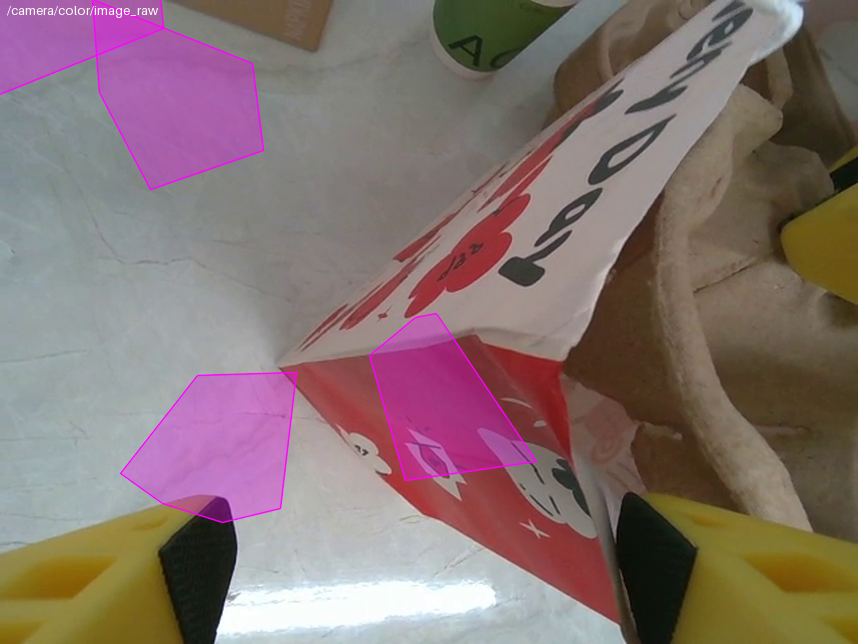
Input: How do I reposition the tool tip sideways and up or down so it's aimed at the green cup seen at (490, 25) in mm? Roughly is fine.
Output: right by 41, up by 96
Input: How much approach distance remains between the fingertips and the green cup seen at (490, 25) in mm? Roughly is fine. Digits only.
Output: 294
